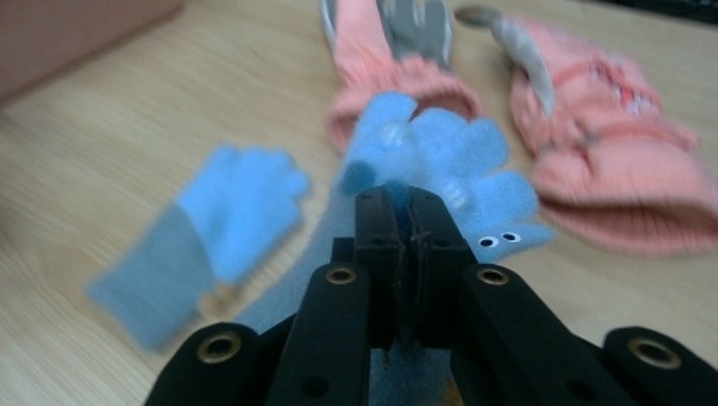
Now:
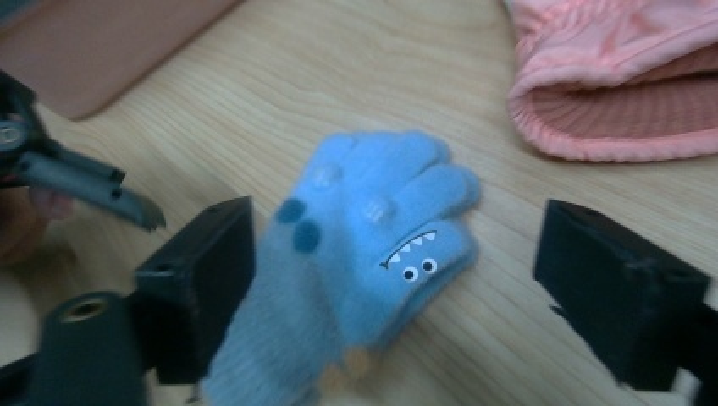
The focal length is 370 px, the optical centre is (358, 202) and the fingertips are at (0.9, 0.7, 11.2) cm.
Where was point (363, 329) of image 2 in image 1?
[227, 271]
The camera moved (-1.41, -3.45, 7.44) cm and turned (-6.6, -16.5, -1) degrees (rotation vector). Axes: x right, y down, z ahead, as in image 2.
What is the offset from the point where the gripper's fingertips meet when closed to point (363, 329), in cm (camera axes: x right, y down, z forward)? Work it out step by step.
Same point in image 1: (227, 271)
Lens distortion: small
Corrected for the turn = (227, 271) rotated by (6.6, 16.5, 1) degrees = (339, 224)
Shift in y = 224 - 329 = -105 px
Pixels from centre = 224 - 202 = 22 px
Depth = (focal length * move down - pixels from centre * move ahead) / shift = (370 * (-3.45) - 22 * 7.44) / (-105) = (-1276.5 - 163.68) / (-105) = -1440.18 / (-105) = 13.7 cm
Right of the camera = (x - centre x) * depth / focal length = (363 - 358) * 13.7 / 370 = 0.2 cm
Down from the camera = (y - centre y) * depth / focal length = (329 - 202) * 13.7 / 370 = 4.7 cm
Offset = (right, down, depth) - fingertips = (0.2, 4.7, 13.7) - (0.9, 0.7, 11.2) = (-0.7, 4.0, 2.5) cm
Between the fingers? no
